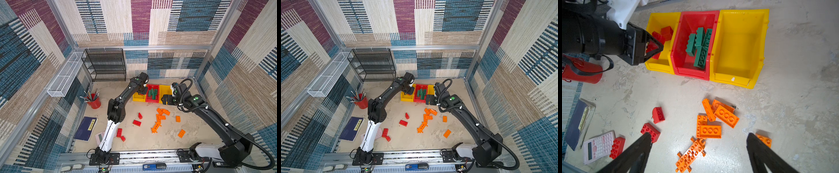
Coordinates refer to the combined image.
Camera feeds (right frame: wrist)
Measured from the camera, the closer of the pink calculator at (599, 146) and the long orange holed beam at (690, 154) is the long orange holed beam.
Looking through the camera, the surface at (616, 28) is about 16.8 cm away.
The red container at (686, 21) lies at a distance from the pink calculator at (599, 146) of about 56.0 cm.
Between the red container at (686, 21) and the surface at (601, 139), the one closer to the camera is the red container at (686, 21).
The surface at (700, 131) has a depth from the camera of 28.6 cm.
